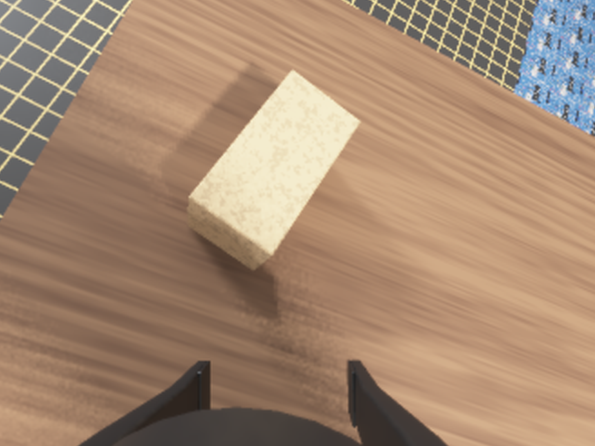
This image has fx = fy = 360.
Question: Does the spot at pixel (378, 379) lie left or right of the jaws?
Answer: right

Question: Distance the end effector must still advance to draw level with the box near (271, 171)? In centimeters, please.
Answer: roughly 2.7 centimeters

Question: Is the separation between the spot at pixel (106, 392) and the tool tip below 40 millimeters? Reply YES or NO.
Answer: NO

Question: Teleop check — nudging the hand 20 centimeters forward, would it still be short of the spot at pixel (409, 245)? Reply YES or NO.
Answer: NO

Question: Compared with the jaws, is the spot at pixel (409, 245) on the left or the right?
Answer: right

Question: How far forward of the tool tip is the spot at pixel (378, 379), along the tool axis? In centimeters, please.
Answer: roughly 7.1 centimeters

